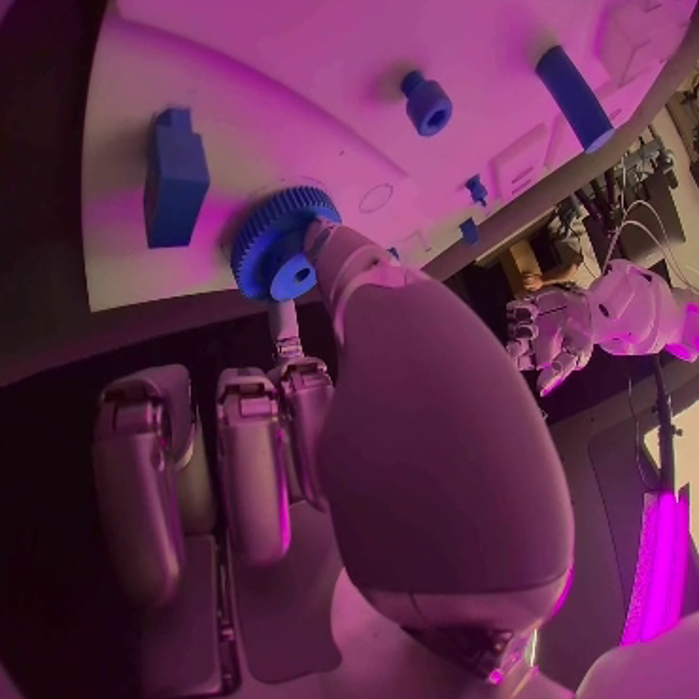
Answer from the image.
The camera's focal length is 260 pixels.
the gear @ (278, 244) distance from viewpoint	4 inches
the blue block @ (176, 178) depth value	2 inches
closer to viewer the surface at (301, 155) vs the surface at (358, 201)	the surface at (301, 155)
the blue block @ (176, 178)–the surface at (272, 223) distance	2 inches
the surface at (272, 223) distance to camera	4 inches
depth at the surface at (475, 159)	6 inches
the surface at (331, 193) z-depth	5 inches
